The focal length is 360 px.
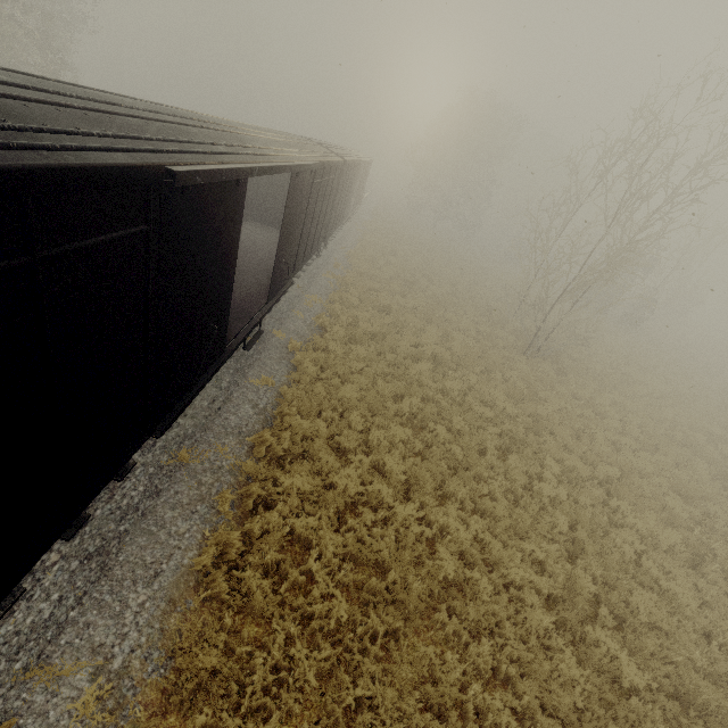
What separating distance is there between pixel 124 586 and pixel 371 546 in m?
3.79

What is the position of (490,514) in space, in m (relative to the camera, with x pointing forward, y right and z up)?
(8.30, 2.89, -3.44)

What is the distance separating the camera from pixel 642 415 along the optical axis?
1512cm

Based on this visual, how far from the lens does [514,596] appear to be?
22.6 ft

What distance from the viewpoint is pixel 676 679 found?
6.35 meters

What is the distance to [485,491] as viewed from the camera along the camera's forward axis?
8.68 meters

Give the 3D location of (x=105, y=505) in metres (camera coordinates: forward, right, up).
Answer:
(5.41, -3.85, -2.11)

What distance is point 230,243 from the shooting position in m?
5.90

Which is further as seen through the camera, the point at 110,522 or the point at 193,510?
the point at 193,510

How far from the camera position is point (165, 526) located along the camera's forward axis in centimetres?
559

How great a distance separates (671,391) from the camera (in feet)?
65.4

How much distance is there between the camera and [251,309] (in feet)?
30.3

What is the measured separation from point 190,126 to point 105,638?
6934 millimetres

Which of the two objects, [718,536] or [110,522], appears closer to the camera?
[110,522]

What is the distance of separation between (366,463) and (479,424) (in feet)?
15.7

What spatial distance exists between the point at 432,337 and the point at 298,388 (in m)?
7.99

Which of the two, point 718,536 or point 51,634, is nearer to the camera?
point 51,634

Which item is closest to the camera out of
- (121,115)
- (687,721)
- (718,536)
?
(121,115)

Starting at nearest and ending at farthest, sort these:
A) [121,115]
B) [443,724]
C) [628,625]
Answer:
[121,115] → [443,724] → [628,625]

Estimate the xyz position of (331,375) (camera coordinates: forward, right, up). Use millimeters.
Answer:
(10867, -968, -357)

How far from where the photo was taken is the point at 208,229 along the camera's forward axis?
4.98 meters
